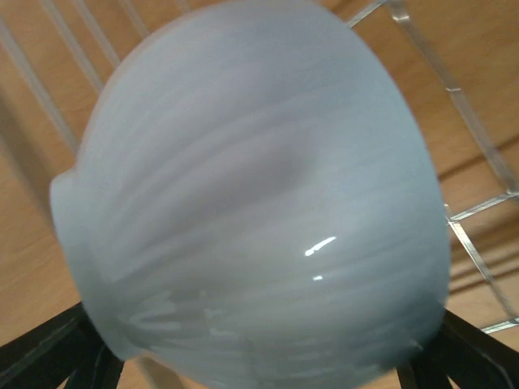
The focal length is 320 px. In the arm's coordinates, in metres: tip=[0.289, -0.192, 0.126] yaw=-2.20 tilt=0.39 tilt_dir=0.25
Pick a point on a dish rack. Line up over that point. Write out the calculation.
Dish rack: pixel (22, 153)
Spot straight below the gripper: (316, 208)
Gap right in the picture ≈ -0.274 m
Gap up in the picture ≈ 0.027 m
Picture right, in the arm's axes = (cos(yaw), sin(yaw)) = (cos(-2.20), sin(-2.20)) = (-0.589, -0.808)
Picture up, in the arm's axes = (-sin(yaw), cos(yaw)) = (0.808, -0.589)
Move = gap right * picture right + gap up * picture up = -0.274 * (-0.589, -0.808) + 0.027 * (0.808, -0.589) = (0.183, 0.205) m
New position = tip + move = (0.289, -0.192) + (0.183, 0.205) = (0.472, 0.013) m
Length of the move = sqrt(0.183^2 + 0.205^2) = 0.275 m
Already lined up (within 0.02 m)? 0.275 >= 0.02, so no
